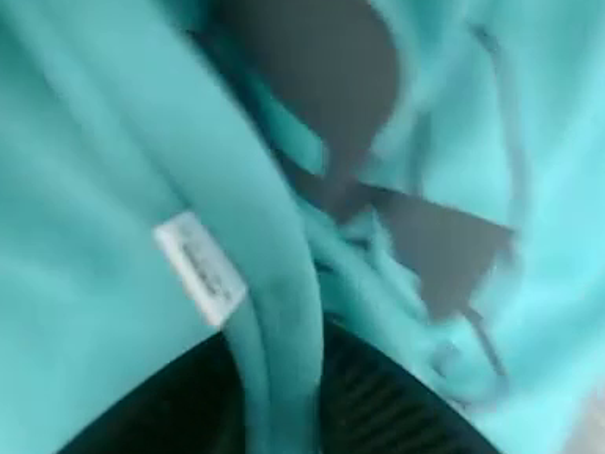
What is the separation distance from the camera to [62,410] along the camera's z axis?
13.4cm

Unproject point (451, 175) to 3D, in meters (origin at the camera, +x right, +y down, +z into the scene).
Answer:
(0.028, -0.010, 0.129)

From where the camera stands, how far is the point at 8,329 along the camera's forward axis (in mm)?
128

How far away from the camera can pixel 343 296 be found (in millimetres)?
131

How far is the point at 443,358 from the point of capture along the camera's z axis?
147mm

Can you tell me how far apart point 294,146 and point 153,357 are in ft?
0.154

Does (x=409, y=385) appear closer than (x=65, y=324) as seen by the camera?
Yes

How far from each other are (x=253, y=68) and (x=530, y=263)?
7.0 cm

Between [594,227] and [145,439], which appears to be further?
[594,227]

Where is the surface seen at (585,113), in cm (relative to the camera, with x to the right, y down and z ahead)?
(5.4, -2.2, 13.2)

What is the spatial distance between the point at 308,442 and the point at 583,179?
73mm

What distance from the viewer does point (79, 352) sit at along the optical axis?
13.1cm

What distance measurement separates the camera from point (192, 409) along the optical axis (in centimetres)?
10.3

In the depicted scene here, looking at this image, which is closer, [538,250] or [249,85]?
[249,85]

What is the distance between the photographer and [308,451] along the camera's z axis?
0.124 metres

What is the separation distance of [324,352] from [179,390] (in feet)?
0.086

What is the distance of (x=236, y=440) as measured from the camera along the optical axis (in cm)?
11.0

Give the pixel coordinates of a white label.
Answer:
[200,267]
